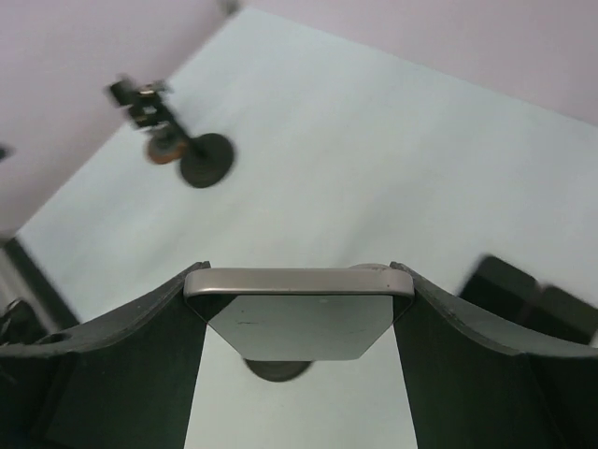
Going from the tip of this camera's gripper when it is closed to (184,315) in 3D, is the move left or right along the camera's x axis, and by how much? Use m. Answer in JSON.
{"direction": "left", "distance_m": 0.035}

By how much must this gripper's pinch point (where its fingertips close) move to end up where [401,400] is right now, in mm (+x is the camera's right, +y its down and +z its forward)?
(118, 189, 281)

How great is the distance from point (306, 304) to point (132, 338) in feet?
0.157

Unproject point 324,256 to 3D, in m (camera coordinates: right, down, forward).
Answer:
(0.031, 0.043, 0.533)

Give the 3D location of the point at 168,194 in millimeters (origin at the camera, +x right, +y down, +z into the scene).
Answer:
(-244, -60, 662)

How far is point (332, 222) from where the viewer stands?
55.3 centimetres

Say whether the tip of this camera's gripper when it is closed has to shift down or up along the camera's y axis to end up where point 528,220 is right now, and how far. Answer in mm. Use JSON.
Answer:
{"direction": "up", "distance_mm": 26}

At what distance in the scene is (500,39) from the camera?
0.496 m

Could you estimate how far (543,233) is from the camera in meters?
0.467

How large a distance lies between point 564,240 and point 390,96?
1.129ft

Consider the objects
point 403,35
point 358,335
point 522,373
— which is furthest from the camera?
point 403,35

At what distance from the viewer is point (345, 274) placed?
0.329 ft

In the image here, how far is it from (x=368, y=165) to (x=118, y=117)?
1.909ft

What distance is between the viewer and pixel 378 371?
1.477 ft

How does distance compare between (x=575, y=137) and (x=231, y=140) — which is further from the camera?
(x=231, y=140)

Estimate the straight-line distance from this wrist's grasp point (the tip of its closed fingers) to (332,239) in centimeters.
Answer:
39.4

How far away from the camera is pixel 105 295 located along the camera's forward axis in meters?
0.607

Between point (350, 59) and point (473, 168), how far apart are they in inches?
12.59

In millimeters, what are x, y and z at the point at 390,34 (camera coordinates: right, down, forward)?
(148, -329, 618)

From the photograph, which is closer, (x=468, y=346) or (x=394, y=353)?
(x=468, y=346)

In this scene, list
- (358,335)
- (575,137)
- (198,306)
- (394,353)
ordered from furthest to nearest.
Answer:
(575,137) > (394,353) > (358,335) > (198,306)

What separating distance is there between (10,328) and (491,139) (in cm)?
79.4

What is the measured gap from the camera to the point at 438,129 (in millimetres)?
571

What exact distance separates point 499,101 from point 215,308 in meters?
0.600

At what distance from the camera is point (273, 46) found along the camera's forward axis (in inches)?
29.84

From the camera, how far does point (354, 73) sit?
0.667 metres

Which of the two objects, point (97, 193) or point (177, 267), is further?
point (97, 193)
